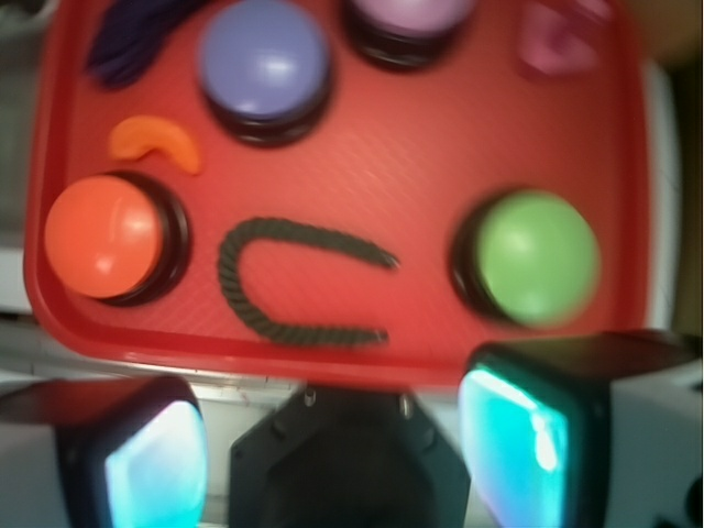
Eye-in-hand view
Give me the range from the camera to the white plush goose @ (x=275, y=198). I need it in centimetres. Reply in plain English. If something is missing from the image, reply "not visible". not visible
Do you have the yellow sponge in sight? No.
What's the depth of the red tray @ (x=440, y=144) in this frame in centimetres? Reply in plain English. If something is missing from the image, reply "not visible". The depth is 22.7 cm.
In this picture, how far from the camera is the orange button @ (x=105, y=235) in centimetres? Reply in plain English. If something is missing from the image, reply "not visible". 19.5 cm, roughly.
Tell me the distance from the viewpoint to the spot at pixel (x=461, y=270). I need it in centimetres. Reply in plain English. I'd say 21.8 cm.
